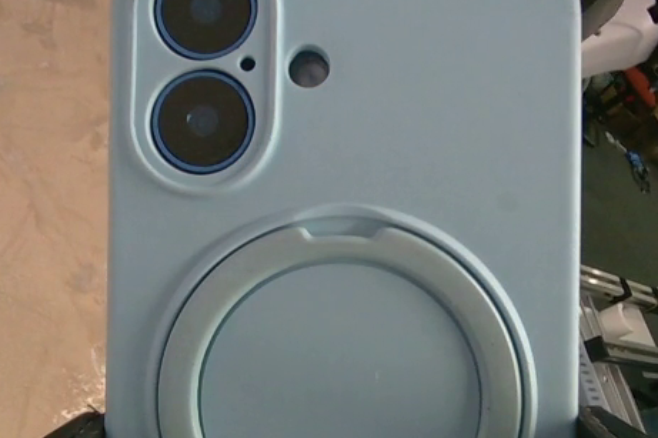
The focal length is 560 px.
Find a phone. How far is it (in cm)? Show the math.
Pixel: (347, 94)
Edges: (110, 250), (577, 255)
Span in pixels = sqrt((577 - 110)^2 + (255 - 250)^2) = 467 px
Real span ≈ 7.3 cm
Distance from the camera = focal length * real span / span in pixels = 560 * 7.3 / 467 = 8.8 cm
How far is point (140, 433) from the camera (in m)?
0.085
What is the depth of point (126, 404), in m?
0.086
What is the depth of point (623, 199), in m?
3.559
